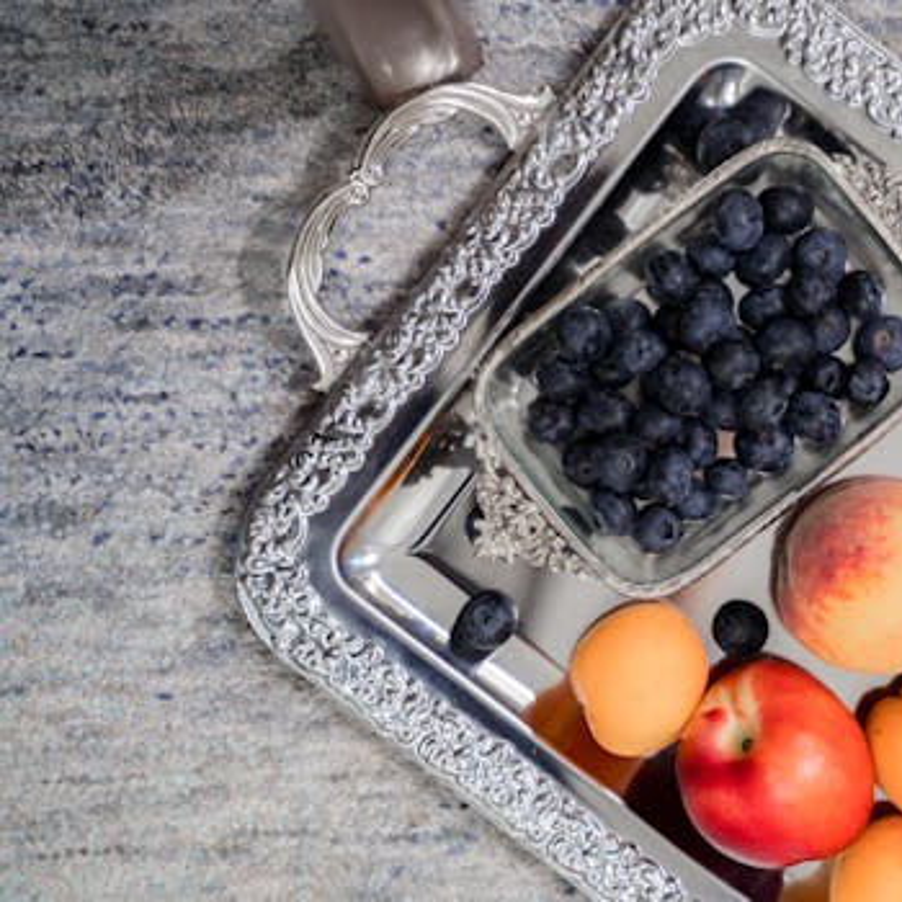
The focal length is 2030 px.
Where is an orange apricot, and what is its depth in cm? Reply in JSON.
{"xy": [640, 676], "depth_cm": 62.8}
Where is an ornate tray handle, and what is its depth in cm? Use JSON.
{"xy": [362, 186], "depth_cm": 66.1}
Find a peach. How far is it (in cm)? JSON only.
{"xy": [872, 573], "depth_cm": 61.8}
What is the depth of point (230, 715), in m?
0.699
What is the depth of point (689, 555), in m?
0.630
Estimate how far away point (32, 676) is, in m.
0.705
